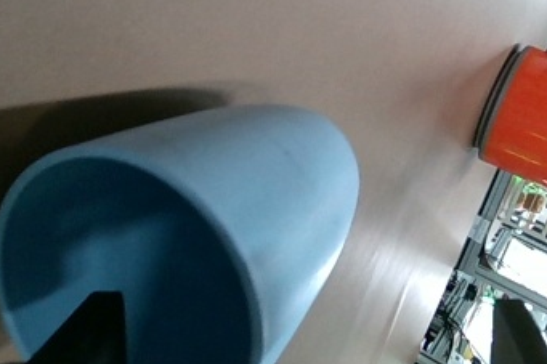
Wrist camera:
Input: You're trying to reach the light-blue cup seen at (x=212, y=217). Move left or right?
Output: Left.
